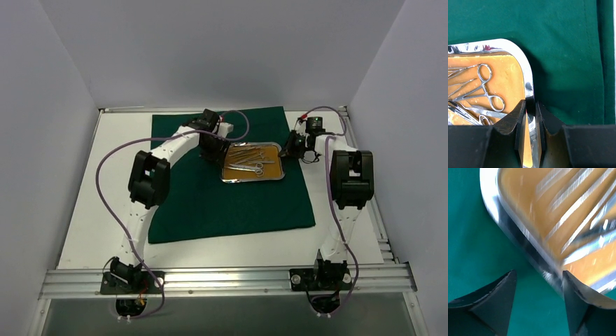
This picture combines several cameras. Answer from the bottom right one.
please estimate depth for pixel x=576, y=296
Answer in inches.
3.3 in
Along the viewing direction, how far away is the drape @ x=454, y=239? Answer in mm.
132 mm
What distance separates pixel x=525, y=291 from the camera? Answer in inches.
6.6 in
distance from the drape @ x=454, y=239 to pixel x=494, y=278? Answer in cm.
5.2 cm
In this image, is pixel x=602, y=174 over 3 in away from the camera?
yes
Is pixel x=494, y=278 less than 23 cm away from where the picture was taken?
yes
